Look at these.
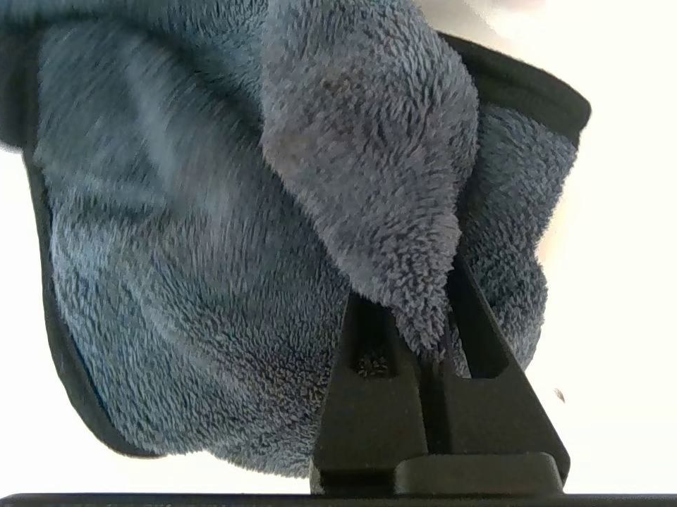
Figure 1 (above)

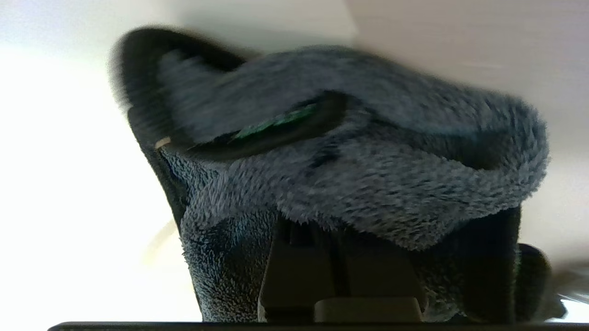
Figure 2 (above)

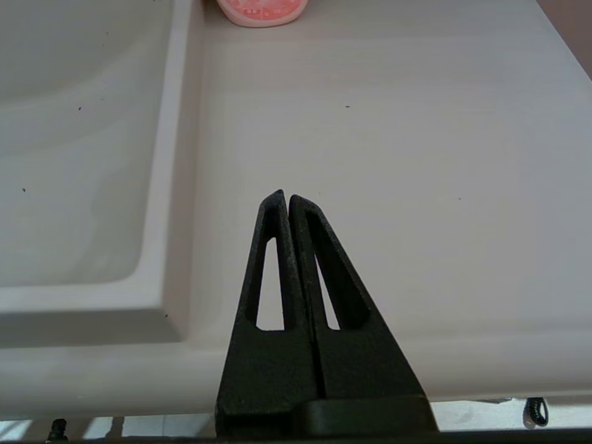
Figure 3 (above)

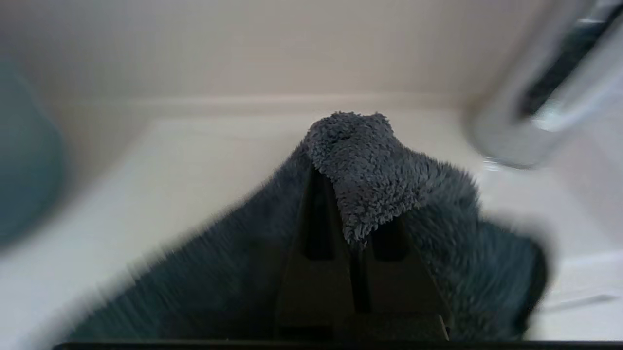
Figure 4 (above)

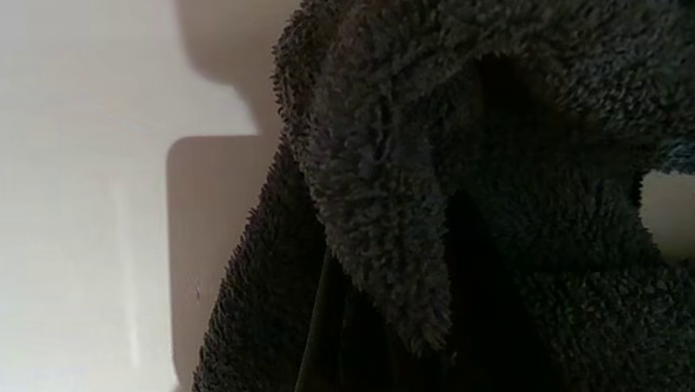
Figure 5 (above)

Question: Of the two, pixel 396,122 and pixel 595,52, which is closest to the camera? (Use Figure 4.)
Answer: Pixel 595,52, by the look of it.

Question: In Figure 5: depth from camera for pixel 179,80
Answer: About 135 mm from the camera.

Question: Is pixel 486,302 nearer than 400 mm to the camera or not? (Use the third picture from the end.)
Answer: yes

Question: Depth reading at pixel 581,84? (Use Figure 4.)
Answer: 152 mm from the camera.

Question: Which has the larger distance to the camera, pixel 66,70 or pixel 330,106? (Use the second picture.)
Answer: Pixel 66,70 is more distant.

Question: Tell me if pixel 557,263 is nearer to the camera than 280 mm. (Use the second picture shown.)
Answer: yes

